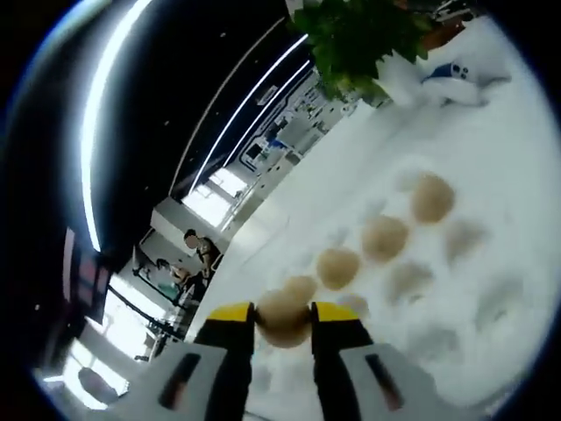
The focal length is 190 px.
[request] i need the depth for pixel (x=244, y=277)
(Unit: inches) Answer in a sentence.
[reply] The camera is separated from pixel (x=244, y=277) by 21.2 in.
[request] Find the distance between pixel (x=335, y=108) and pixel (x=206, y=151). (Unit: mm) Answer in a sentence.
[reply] A straight line from pixel (x=335, y=108) to pixel (x=206, y=151) would be 3997 mm long.
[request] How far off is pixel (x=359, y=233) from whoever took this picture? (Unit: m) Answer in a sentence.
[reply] Along the camera's viewing axis, pixel (x=359, y=233) is 0.177 m out.
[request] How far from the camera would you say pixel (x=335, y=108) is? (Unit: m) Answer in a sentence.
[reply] The distance from the camera to pixel (x=335, y=108) is 2.090 m.
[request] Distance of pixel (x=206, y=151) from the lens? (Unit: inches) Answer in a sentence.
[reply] The estimated depth of pixel (x=206, y=151) from the camera is 188.3 in.
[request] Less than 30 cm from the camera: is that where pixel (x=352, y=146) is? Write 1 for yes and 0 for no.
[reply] 0
